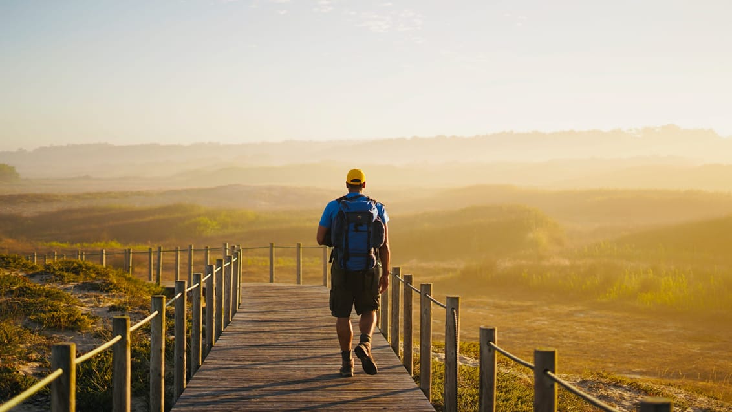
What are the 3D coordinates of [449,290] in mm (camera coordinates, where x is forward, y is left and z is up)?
(27672, -3362, -3401)

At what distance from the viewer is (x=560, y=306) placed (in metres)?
23.6

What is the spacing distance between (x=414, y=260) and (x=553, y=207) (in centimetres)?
3558

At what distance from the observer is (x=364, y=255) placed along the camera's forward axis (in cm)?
734

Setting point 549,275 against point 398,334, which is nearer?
point 398,334

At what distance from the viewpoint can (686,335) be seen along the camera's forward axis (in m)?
18.7

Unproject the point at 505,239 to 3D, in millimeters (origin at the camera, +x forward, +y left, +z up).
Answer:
(41312, -8392, -2016)

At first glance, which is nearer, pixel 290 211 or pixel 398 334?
pixel 398 334

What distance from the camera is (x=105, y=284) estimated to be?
1524 centimetres

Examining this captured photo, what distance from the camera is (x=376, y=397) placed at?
699 centimetres

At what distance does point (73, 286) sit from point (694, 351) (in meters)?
14.6

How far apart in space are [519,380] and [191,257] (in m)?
11.8

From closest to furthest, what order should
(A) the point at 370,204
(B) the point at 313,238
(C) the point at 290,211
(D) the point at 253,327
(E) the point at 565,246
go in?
(A) the point at 370,204, (D) the point at 253,327, (E) the point at 565,246, (B) the point at 313,238, (C) the point at 290,211

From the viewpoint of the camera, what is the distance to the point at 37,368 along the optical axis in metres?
9.26

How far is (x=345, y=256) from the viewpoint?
7.31m

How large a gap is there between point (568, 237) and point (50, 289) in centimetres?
3810

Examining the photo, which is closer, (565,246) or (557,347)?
(557,347)

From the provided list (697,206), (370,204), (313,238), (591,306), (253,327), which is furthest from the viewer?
(697,206)

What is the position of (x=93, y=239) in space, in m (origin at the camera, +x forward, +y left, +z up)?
(47.75, 18.88, -2.33)

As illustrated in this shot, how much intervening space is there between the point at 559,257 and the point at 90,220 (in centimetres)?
4151

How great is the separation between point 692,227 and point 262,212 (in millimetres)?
45155

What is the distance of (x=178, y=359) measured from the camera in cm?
759

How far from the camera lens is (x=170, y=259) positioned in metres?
36.5
